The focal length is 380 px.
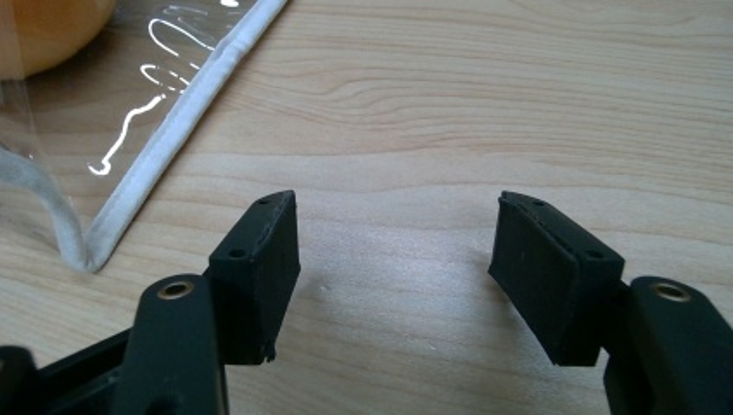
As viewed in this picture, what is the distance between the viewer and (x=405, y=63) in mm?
159

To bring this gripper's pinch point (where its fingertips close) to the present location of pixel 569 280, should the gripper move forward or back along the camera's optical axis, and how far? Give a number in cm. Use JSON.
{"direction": "back", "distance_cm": 4.6}

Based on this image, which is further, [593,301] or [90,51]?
[90,51]

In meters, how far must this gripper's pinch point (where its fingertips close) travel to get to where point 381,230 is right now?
0.008

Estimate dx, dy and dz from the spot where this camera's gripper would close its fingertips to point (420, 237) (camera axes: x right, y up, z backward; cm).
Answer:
(0.8, -0.3, -0.5)

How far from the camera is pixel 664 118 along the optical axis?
0.14 metres

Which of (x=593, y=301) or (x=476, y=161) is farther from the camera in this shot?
(x=476, y=161)

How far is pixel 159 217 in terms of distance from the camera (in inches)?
5.04

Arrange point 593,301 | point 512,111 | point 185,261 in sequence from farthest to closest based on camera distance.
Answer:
point 512,111
point 185,261
point 593,301

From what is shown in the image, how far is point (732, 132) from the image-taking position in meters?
0.13

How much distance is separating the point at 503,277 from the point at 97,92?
0.576 ft

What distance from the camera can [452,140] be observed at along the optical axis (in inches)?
5.37

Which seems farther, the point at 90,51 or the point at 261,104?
the point at 90,51

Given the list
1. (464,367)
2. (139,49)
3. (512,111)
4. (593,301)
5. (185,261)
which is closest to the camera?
(593,301)

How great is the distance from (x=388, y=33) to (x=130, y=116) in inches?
4.51

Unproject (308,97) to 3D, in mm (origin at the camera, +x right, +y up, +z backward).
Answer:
(-23, 44, -152)

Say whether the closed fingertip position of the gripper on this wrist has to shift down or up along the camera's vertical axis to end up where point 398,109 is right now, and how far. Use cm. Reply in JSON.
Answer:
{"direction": "up", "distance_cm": 4.4}

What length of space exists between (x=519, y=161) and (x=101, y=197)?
0.482ft

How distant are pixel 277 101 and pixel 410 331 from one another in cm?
10.3

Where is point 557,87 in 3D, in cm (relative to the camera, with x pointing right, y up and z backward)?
(7.5, 4.7, -14.6)

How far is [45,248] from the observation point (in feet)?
0.41

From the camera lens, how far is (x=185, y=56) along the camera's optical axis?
6.46 inches

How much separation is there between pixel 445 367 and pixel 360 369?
0.073ft

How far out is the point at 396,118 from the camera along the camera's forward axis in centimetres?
14.3

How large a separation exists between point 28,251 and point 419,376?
13.3 centimetres

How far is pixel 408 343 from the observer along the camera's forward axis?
0.335 ft

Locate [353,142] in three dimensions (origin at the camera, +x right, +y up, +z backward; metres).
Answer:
(-0.005, 0.024, -0.139)
